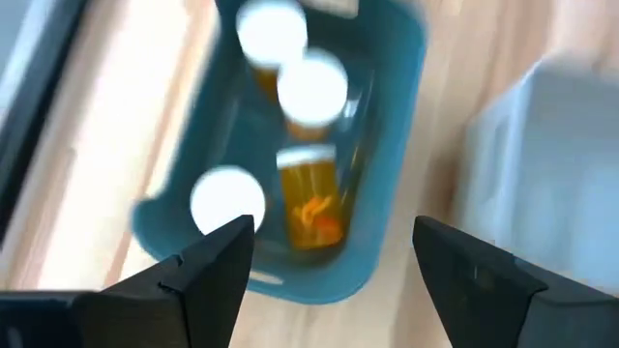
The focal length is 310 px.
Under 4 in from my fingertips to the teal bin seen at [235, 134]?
no
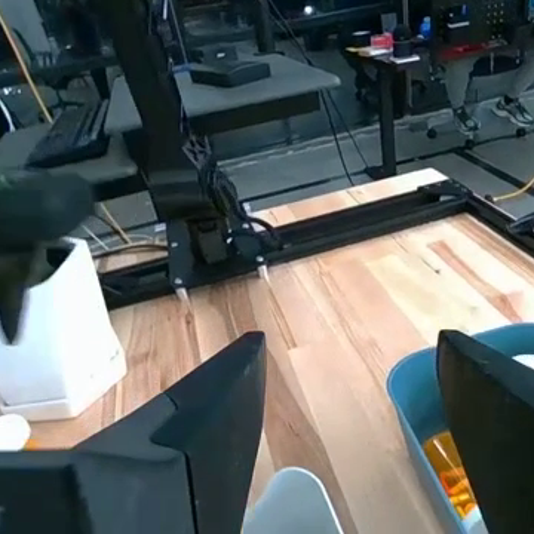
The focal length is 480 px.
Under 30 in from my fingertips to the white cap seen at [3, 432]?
yes
